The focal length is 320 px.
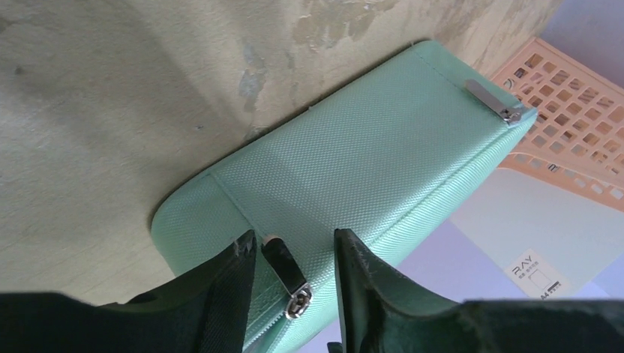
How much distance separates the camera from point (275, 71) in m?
0.16

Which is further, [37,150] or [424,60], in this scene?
[424,60]

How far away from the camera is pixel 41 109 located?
0.329 feet

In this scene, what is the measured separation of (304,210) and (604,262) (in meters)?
0.58

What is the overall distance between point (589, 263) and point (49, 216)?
668mm

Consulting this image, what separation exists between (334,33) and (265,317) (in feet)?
0.46

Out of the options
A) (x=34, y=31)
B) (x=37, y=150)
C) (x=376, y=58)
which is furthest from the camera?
(x=376, y=58)

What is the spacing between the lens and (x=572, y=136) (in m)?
0.41

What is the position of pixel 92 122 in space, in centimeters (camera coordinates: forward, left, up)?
(11.4, 7.7, 1.9)

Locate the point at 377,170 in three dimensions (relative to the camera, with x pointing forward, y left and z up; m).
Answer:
(0.175, -0.036, 0.003)

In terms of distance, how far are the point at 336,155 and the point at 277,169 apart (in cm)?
3.3

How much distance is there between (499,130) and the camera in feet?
0.62

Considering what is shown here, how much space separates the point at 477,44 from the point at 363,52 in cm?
19.6

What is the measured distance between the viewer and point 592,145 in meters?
0.40

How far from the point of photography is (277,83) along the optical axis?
164 millimetres

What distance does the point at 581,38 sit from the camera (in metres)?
0.45

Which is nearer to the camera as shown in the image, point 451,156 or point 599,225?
point 451,156

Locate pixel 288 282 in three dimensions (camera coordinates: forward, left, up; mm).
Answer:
(138, 10, -45)

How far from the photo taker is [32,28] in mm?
85

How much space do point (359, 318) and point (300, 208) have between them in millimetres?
88

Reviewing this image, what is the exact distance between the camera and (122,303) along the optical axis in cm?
22.2

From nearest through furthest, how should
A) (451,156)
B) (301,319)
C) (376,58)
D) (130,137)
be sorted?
(130,137), (301,319), (451,156), (376,58)

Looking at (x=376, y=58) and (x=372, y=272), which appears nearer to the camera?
(x=372, y=272)
